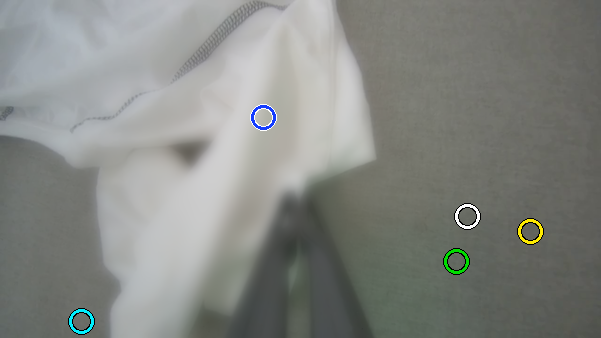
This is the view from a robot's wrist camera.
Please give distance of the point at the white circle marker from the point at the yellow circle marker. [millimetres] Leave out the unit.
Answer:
31
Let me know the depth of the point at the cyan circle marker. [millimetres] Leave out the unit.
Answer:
121
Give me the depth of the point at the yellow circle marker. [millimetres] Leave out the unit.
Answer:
110
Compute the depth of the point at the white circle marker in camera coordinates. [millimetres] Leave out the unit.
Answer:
115
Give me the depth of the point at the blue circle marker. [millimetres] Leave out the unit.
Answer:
120
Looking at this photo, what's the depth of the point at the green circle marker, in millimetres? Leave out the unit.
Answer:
110
